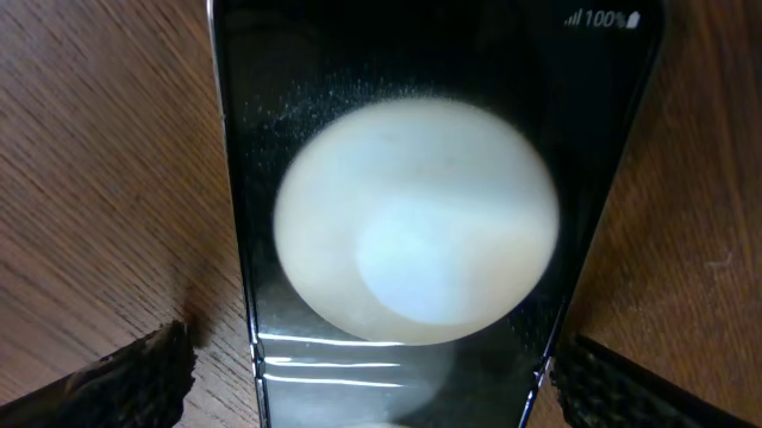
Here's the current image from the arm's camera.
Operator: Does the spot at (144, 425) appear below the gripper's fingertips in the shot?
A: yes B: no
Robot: A: yes
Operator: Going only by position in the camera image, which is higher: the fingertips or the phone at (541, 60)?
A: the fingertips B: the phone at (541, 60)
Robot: B: the phone at (541, 60)
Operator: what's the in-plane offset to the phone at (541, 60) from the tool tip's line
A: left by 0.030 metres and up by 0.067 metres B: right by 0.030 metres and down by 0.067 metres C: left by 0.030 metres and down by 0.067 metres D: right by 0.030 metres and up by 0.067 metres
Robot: D: right by 0.030 metres and up by 0.067 metres
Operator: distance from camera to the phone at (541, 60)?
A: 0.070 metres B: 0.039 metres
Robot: A: 0.070 metres
